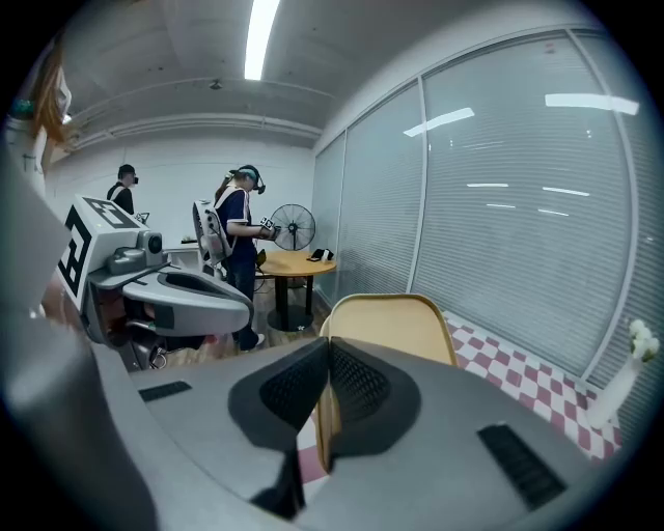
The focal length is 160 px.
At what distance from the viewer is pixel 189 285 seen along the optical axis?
0.120 m

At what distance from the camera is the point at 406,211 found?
98.8 centimetres

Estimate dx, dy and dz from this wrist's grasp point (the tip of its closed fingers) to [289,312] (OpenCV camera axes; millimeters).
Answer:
(-525, 603, 1822)

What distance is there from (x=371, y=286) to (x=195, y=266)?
2.927 meters

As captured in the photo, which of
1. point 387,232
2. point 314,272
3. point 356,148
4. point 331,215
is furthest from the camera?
point 331,215

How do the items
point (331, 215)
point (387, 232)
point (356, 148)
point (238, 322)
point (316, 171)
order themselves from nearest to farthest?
point (238, 322)
point (387, 232)
point (356, 148)
point (331, 215)
point (316, 171)

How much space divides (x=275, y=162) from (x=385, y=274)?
2.718 metres

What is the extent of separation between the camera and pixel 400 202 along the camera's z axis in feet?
3.365

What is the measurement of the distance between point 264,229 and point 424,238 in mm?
1081

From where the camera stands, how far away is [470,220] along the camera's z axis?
618 mm

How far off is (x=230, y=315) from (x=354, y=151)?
74.48 inches

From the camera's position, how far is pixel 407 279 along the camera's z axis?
1.006 m

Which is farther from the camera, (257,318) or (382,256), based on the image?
(257,318)

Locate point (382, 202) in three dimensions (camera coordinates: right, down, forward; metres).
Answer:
(0.414, -0.480, 1.195)

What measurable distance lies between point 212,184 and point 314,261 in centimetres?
234.0

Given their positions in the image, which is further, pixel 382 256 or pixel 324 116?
pixel 324 116

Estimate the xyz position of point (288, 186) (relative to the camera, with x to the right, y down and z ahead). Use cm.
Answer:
(-77.3, -138.4, 265.0)

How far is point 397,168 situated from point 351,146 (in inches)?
33.62

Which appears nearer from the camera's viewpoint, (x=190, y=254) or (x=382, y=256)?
(x=382, y=256)

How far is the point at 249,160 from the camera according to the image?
2.304 metres

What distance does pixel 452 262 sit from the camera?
0.719 meters

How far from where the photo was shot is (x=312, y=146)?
8.754 ft

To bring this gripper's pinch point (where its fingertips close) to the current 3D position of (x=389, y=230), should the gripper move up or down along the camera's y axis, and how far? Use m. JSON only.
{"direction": "up", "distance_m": 0.291}

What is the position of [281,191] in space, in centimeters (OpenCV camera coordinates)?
(-89.5, -127.4, 262.1)

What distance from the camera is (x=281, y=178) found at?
2.583m

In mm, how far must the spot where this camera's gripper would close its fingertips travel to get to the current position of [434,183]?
1050

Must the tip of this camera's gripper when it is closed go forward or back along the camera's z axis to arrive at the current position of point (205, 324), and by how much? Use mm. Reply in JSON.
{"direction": "back", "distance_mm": 19}
